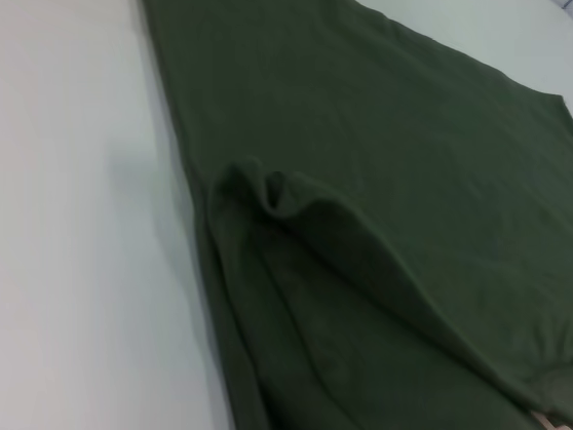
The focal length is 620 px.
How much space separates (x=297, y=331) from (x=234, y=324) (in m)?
0.03

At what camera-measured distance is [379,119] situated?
41.5cm

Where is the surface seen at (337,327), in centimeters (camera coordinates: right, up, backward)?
(2.1, -4.8, -26.2)

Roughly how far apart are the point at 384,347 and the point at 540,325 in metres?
0.14

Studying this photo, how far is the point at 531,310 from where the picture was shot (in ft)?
1.22

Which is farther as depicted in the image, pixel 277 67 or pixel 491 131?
pixel 491 131

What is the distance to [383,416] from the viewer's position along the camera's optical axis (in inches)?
9.76

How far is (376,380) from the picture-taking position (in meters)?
0.26

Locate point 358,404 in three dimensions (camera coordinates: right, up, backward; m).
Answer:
(0.028, -0.074, -0.243)

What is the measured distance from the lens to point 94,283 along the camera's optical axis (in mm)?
213

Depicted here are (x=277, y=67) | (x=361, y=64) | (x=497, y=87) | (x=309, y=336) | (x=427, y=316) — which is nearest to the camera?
(x=309, y=336)

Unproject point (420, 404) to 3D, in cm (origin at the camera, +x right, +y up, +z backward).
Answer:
(5.6, -8.0, -26.3)

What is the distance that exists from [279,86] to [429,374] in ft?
0.60

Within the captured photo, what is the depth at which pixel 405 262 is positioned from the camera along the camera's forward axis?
1.071 ft

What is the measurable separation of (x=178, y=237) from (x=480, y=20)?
1.914ft

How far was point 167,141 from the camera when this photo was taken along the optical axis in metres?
0.28

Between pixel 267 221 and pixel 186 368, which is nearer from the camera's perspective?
pixel 186 368

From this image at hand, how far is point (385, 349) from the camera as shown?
271 millimetres

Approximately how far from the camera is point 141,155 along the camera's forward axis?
0.868 feet

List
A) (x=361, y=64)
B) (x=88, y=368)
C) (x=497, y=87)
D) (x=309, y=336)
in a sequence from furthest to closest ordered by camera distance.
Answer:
(x=497, y=87) > (x=361, y=64) > (x=309, y=336) > (x=88, y=368)

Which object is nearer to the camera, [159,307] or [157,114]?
[159,307]

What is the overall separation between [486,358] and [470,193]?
0.15 metres

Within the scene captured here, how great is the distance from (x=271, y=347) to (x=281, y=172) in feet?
0.33
